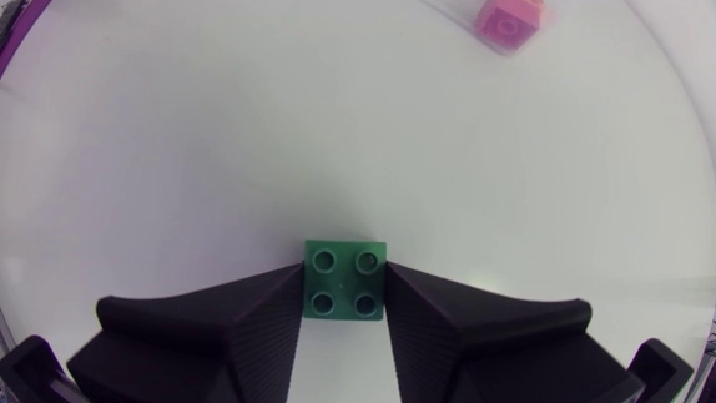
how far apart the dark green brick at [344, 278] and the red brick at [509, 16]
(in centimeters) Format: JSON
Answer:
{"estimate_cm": 16.3}
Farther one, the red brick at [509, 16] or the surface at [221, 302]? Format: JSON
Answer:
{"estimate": "red brick at [509, 16]"}
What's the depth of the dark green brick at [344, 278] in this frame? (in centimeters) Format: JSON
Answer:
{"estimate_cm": 10.0}
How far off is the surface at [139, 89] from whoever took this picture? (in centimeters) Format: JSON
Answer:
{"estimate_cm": 12.8}
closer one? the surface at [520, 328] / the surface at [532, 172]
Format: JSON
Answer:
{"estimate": "surface at [520, 328]"}
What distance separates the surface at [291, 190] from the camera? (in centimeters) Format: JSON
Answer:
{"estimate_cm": 12.7}
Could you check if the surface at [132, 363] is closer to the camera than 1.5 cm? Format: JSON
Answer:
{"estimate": false}
